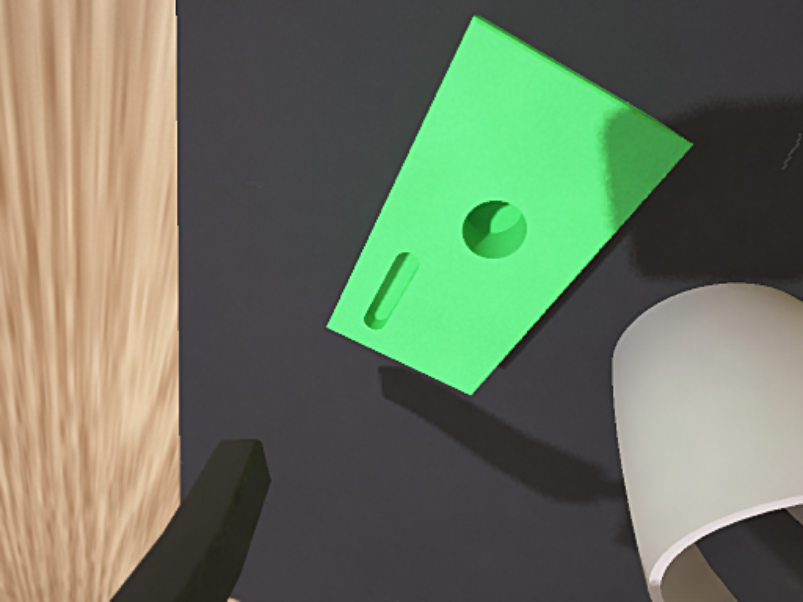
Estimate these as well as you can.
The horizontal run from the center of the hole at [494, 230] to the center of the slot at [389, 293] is 28 mm.
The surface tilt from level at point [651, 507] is 88°.
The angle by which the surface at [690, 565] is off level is 87°.
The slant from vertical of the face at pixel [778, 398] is 4°.
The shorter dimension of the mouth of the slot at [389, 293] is 6 mm.
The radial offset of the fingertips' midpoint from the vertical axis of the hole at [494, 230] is 46 mm.
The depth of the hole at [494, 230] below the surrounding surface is 13 mm.
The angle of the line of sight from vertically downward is 36°.
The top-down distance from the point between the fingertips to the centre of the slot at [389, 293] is 35 mm.
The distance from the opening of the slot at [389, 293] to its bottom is 4 mm.
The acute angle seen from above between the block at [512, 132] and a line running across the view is 65°.
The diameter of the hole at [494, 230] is 13 mm.
